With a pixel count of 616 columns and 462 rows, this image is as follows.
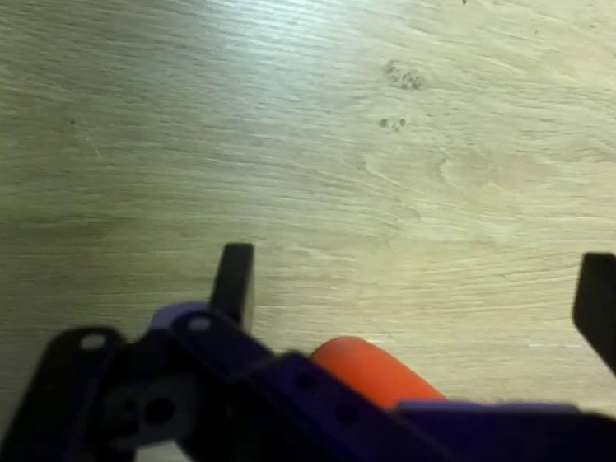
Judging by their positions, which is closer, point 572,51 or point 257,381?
point 257,381

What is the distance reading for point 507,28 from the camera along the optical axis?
0.37 m

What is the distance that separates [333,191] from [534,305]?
0.17 meters

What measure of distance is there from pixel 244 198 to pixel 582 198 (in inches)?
9.09

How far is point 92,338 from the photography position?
0.352 feet

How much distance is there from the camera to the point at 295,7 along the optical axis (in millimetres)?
326

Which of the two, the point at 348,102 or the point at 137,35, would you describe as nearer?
the point at 137,35

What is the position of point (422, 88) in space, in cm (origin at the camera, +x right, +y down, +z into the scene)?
(6.8, -8.5, 35.9)

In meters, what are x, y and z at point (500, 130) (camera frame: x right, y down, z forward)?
(0.120, -0.063, 0.381)

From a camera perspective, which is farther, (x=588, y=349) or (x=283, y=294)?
(x=588, y=349)

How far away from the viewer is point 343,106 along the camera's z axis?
13.67 inches

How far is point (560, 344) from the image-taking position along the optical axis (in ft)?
1.43

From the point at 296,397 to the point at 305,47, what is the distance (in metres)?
0.27

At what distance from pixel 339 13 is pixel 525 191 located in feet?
0.55

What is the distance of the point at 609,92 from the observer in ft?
1.30

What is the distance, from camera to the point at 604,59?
39.1 cm

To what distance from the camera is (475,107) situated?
1.221 feet
